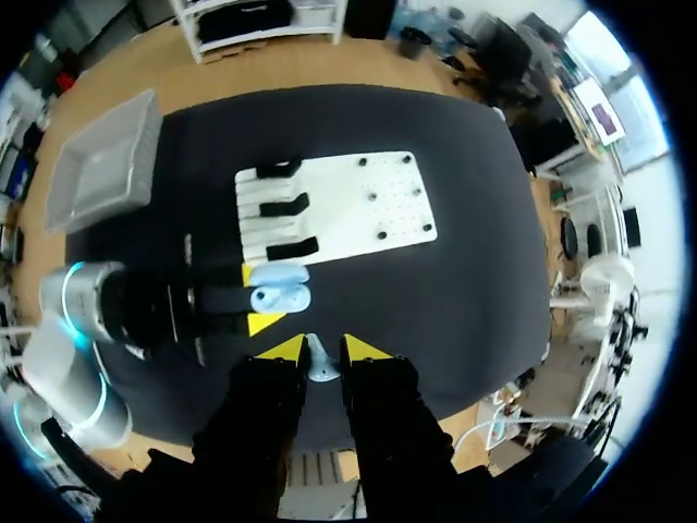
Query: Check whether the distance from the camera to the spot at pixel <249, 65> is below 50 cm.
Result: No.
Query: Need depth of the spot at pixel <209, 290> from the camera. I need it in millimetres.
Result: Approximately 299 mm.
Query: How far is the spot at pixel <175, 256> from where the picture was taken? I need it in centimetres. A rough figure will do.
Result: Approximately 30 cm.
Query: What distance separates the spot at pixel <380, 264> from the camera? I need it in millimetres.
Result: Approximately 334 mm.
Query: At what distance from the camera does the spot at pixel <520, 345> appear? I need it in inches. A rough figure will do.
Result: Approximately 14 in.
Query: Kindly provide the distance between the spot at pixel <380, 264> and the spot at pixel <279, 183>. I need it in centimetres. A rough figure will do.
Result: Approximately 19 cm.
